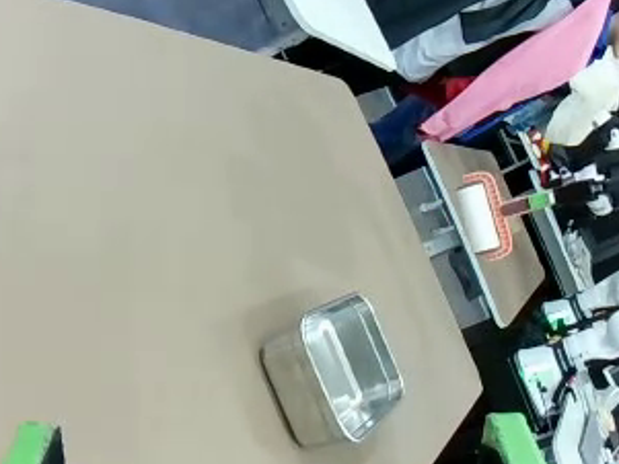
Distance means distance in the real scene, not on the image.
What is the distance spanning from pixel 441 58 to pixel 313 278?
146.6 cm

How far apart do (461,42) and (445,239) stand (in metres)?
0.584

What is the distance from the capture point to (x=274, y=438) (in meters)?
0.642

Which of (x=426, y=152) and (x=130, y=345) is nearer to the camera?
(x=130, y=345)

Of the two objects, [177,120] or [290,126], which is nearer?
[177,120]

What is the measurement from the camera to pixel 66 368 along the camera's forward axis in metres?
0.465

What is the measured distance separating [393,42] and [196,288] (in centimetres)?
163.9

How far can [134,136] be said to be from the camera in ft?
2.128

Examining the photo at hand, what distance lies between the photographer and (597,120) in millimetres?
3061

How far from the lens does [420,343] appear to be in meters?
1.059

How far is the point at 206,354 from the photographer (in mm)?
606

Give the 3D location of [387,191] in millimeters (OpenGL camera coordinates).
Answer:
(129, 66, -1229)

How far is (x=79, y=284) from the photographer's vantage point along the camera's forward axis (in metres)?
0.509

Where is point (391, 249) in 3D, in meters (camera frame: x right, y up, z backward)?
(0.124, -0.026, -1.121)

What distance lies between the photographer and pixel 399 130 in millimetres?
2335

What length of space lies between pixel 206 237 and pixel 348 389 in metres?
0.242

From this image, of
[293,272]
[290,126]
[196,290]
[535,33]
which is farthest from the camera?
[535,33]
